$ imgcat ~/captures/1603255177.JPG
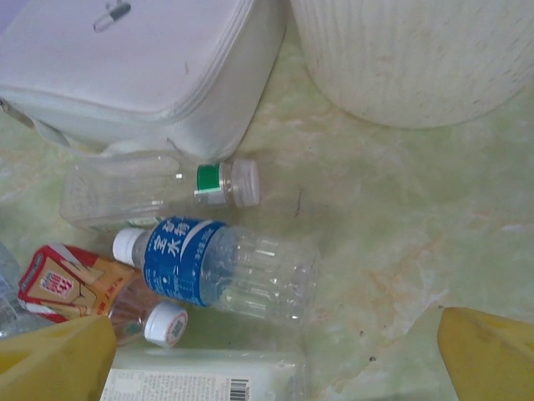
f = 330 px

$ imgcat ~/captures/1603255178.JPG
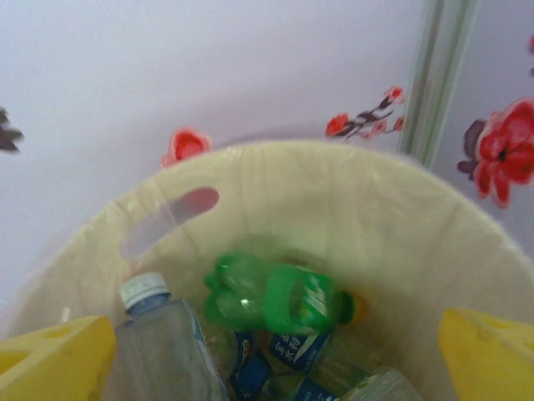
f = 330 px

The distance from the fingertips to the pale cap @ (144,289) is 176 millimetres.
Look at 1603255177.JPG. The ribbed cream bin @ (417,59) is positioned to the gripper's right.
